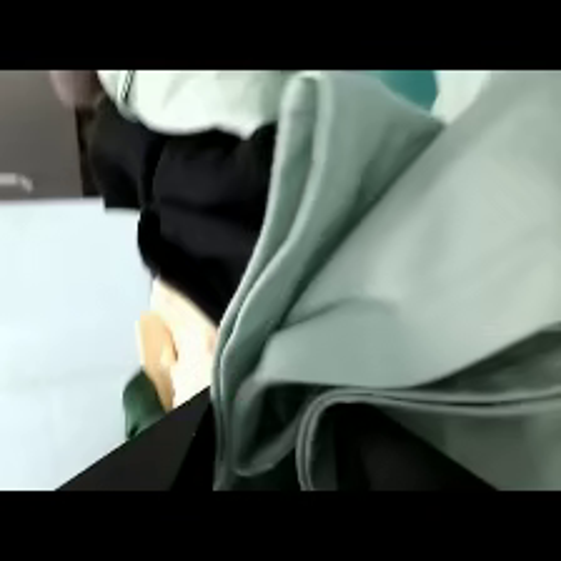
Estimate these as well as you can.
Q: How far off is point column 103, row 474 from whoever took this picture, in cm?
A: ~11 cm.
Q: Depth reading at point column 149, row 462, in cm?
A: ~11 cm.
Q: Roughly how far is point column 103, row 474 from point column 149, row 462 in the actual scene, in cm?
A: ~1 cm.
